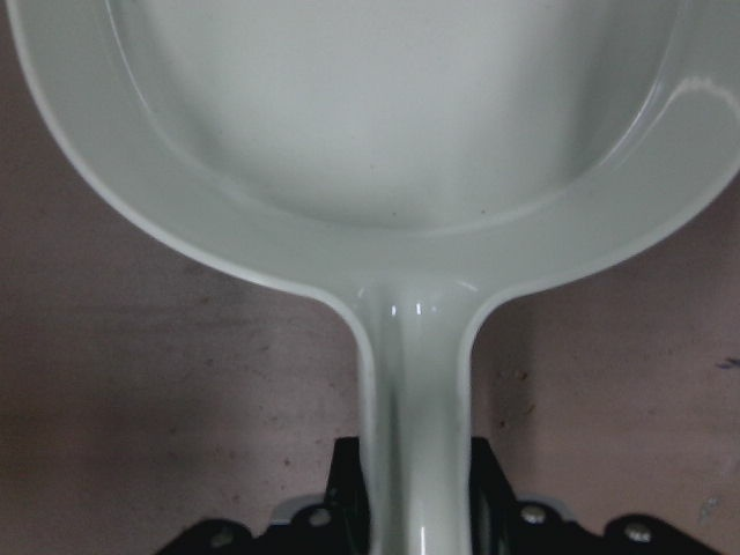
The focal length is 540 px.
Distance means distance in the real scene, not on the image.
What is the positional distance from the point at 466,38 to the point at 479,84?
0.017m

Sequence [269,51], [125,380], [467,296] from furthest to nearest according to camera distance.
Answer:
[125,380] → [269,51] → [467,296]

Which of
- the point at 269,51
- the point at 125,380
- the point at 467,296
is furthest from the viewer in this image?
the point at 125,380

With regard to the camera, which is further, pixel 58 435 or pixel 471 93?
pixel 58 435

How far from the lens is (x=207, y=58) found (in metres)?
0.193

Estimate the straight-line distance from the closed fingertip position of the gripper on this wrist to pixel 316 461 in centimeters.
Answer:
7.2

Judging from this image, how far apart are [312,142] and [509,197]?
76 millimetres

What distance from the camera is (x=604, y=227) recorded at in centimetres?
16.7

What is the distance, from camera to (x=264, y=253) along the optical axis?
0.173m

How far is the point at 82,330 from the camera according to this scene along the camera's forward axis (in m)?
0.212

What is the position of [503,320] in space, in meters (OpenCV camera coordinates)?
(0.052, 0.017, 0.215)

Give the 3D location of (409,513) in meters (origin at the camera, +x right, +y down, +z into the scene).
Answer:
(0.010, 0.063, 0.143)

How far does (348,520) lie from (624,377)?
0.147m

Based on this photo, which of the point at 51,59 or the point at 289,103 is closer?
the point at 51,59

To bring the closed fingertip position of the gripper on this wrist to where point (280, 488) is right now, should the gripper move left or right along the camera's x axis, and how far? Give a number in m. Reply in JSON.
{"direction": "left", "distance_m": 0.050}

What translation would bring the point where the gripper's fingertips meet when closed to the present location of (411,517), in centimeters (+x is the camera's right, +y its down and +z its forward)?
(-0.1, 0.6, -1.7)

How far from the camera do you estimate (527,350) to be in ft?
0.710

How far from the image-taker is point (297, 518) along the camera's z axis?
0.371 feet

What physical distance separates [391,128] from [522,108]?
0.160ft

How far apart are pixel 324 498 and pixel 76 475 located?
5.89 inches

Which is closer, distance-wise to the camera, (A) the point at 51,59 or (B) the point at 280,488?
(A) the point at 51,59

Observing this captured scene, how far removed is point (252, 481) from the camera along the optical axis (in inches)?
8.71

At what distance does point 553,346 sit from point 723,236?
0.261 ft

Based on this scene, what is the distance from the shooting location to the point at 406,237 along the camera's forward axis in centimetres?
20.2

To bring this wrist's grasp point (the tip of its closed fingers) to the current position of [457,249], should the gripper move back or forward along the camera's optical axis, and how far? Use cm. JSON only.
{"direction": "forward", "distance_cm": 3.3}

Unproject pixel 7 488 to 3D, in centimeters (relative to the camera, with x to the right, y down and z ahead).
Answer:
(-15.0, 8.7, 22.0)

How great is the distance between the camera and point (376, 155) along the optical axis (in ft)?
0.655
